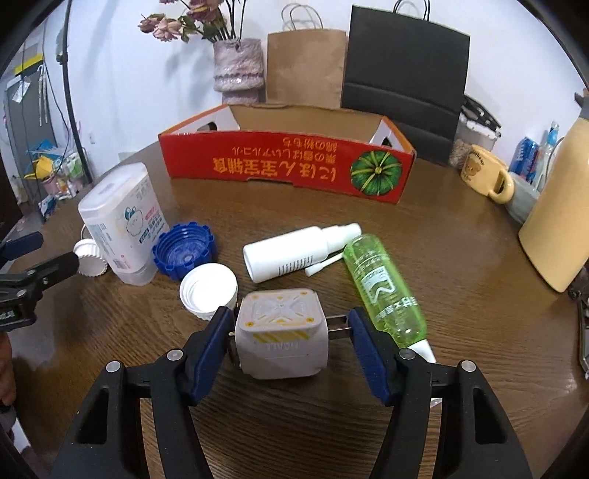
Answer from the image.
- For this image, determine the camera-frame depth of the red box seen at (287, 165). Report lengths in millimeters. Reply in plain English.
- The depth of the red box seen at (287, 165) is 245mm.
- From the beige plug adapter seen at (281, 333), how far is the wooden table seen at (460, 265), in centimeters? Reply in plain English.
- The distance separating the beige plug adapter seen at (281, 333) and the wooden table seen at (460, 265) is roughly 19.8cm.
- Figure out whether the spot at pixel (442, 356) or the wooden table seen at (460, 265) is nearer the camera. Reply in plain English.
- From the camera's viewpoint, the closer of the wooden table seen at (460, 265) and the spot at pixel (442, 356) is the spot at pixel (442, 356).
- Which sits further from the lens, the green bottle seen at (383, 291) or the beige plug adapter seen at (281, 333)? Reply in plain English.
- When the beige plug adapter seen at (281, 333) and the green bottle seen at (383, 291) are compared by camera distance, the farther is the green bottle.
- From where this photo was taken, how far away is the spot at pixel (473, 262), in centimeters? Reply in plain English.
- The distance from the camera to the spot at pixel (473, 262) is 18.5cm.
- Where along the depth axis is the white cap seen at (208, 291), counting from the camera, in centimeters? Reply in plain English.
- The white cap seen at (208, 291) sits 13.9cm from the camera.
